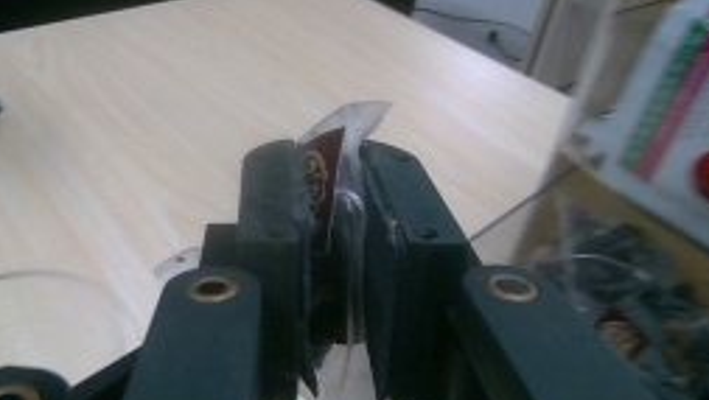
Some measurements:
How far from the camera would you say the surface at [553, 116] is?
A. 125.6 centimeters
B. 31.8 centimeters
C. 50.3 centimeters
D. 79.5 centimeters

C

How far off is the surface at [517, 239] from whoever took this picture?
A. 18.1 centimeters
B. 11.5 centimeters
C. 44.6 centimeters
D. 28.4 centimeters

D

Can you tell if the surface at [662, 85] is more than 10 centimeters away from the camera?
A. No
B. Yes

B

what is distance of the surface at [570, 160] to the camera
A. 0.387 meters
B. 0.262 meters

B

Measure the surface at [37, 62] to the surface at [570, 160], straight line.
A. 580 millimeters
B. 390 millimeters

B

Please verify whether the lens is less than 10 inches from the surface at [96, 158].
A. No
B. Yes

A

